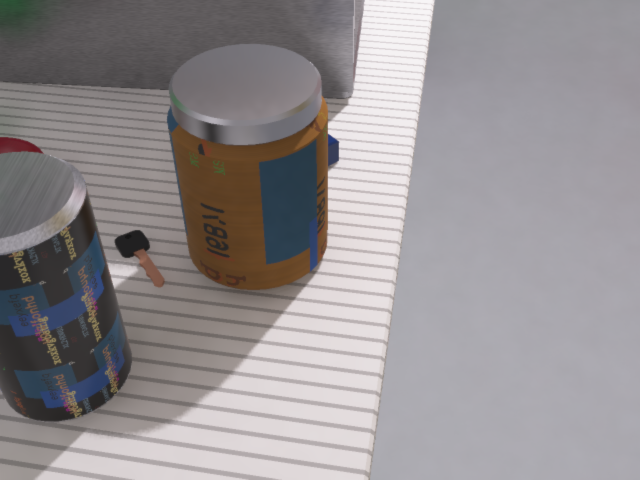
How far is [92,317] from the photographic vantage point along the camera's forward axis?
1.128 ft

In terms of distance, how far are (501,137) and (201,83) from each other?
1.52 metres

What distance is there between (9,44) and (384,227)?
0.33 metres

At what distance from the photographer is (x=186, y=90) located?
38.1cm

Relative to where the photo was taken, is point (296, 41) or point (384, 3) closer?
point (296, 41)

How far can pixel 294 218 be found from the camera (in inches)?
16.03

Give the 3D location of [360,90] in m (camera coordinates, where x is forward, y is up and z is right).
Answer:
(0.601, 0.118, 0.032)

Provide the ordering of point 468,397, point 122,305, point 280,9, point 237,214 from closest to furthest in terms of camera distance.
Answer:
1. point 237,214
2. point 122,305
3. point 280,9
4. point 468,397

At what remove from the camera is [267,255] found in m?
0.42

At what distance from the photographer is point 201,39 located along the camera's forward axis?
55.5 cm

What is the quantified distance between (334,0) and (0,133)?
263 millimetres

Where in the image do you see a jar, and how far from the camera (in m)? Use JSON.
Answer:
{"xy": [251, 164], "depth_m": 0.373}

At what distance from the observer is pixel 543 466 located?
3.857ft

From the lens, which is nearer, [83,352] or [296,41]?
[83,352]

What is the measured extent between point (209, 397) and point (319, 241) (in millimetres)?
110

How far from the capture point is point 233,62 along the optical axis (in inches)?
15.80

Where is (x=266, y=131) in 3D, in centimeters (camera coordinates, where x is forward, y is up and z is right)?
(36.6, 5.2, -2.6)

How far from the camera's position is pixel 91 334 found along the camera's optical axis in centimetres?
34.8

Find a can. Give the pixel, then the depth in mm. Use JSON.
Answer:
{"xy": [55, 295], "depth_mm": 320}
